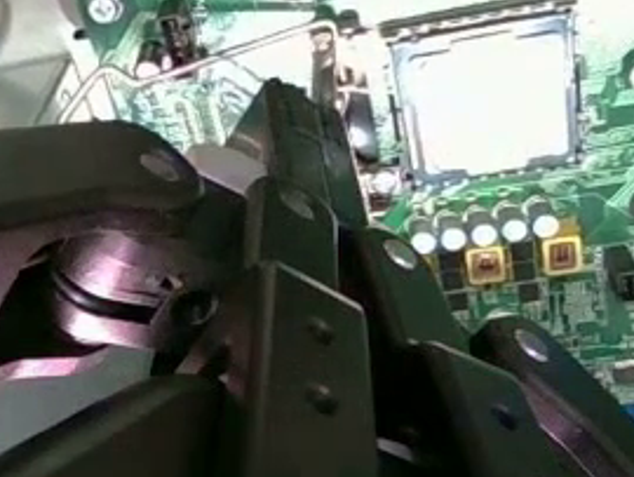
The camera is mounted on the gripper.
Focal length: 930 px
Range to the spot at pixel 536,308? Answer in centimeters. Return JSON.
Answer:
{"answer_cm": 25.5}
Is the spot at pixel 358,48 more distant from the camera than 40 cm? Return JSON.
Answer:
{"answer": false}
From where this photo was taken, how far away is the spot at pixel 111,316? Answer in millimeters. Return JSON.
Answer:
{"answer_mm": 111}
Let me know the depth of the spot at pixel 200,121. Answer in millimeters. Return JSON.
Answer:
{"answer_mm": 224}
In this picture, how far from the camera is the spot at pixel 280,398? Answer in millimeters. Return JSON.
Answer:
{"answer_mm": 82}
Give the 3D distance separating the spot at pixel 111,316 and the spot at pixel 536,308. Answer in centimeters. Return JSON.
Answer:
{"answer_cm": 16.6}
